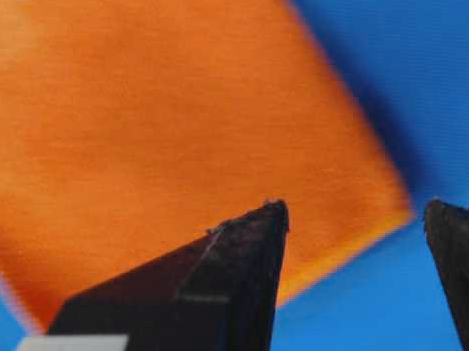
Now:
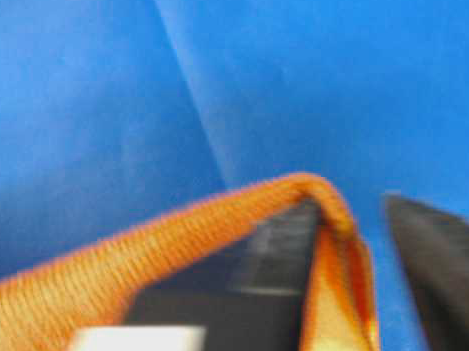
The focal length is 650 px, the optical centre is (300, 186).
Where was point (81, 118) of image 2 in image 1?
out of view
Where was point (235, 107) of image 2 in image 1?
out of view
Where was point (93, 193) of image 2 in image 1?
out of view
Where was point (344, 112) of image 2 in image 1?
out of view
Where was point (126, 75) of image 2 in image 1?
out of view
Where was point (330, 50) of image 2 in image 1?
out of view
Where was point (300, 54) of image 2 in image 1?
out of view
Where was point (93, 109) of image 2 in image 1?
out of view
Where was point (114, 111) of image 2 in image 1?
out of view
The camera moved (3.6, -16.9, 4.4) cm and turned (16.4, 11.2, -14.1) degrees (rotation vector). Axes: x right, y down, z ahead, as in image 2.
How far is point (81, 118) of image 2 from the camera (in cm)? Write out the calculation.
Same point in image 1: out of view, so can't triangulate
Estimated depth ≈ 26.0 cm
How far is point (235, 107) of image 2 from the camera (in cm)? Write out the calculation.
Same point in image 1: out of view, so can't triangulate
Estimated depth ≈ 27.0 cm
